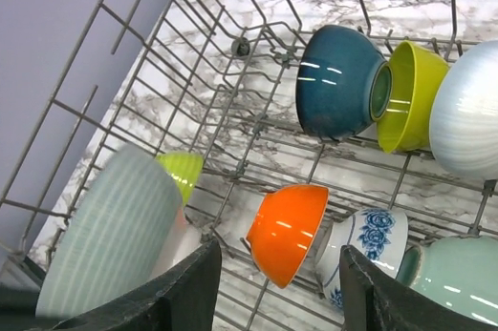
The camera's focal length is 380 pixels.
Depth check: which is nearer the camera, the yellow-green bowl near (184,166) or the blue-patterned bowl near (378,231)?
Of the yellow-green bowl near (184,166) and the blue-patterned bowl near (378,231), nearest the camera position is the blue-patterned bowl.
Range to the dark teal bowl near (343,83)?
From the viewpoint of this photo, the dark teal bowl near (343,83) is 14.2 inches away.
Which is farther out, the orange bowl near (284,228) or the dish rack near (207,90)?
Of the orange bowl near (284,228) and the dish rack near (207,90), the camera is farther from the dish rack.
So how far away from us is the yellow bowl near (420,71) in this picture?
From the viewpoint of this photo, the yellow bowl near (420,71) is 13.1 inches away.
